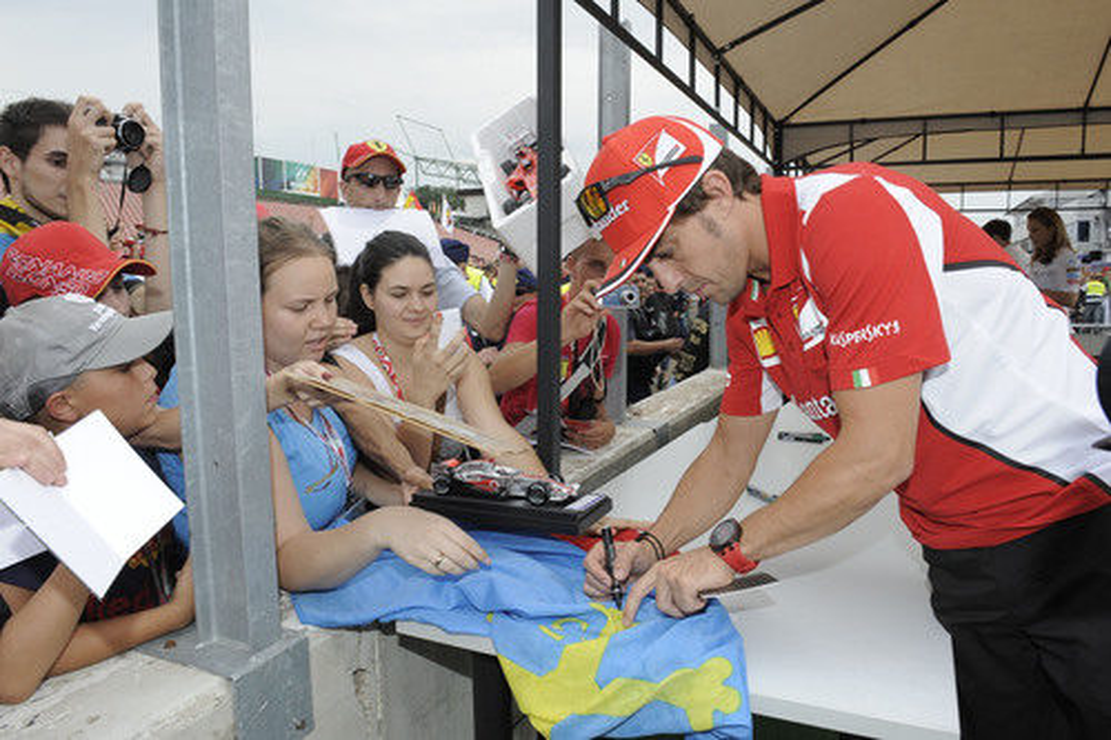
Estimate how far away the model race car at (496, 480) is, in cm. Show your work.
Endpoints: (432, 474), (577, 490)
Actual span ≈ 29.8 cm
Apparent span = √((577 - 432)² + (490 - 474)²) = 146 px
Focal length ≈ 800 px
Depth = focal length × actual span / apparent span = 800 × 29.8 / 146 = 163.3 cm
